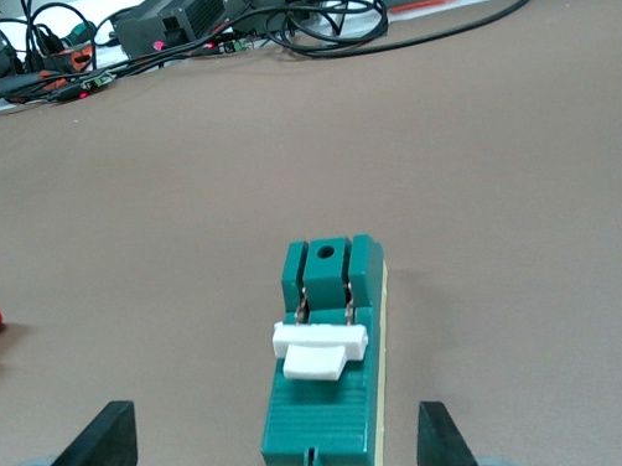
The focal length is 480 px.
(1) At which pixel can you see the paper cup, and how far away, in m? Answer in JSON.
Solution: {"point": null, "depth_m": null}
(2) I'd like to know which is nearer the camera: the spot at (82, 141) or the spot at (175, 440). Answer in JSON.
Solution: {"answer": "spot at (175, 440)"}
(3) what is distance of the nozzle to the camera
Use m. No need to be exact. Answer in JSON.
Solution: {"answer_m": null}
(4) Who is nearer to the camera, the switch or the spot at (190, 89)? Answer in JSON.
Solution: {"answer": "switch"}
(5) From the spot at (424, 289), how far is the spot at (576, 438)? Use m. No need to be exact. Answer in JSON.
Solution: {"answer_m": 0.10}
